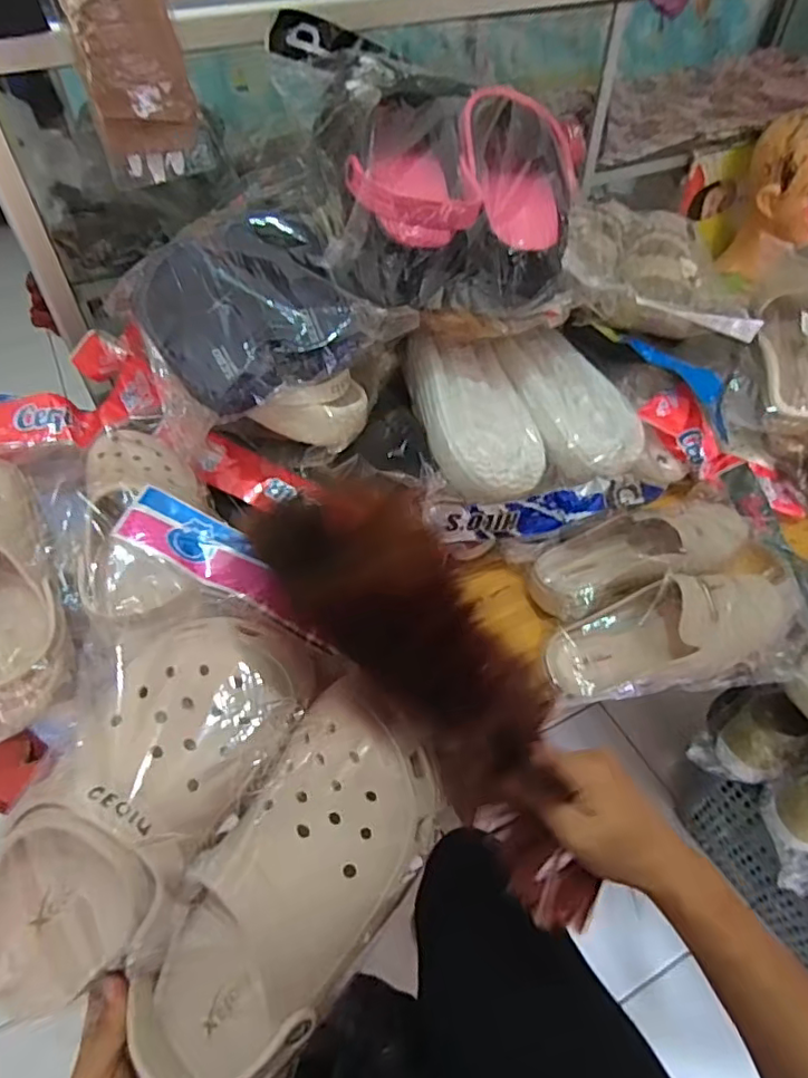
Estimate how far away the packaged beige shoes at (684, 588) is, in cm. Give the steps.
Edges: (544, 657), (807, 605)
True size ≈ 26.3 cm
Size in pixels = sqrt((807 - 544)^2 + (657 - 605)^2) = 268 px
Focal length ≈ 620 px
Distance from the camera = focal length * true size / size in pixels = 620 * 26.3 / 268 = 60.8 cm
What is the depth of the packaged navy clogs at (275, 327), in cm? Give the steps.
Edges: (135, 290), (416, 322)
True size ≈ 25.8 cm
Size in pixels = sqrt((416 - 135)^2 + (322 - 290)^2) = 283 px
Distance from the camera = focal length * true size / size in pixels = 620 * 25.8 / 283 = 56.5 cm
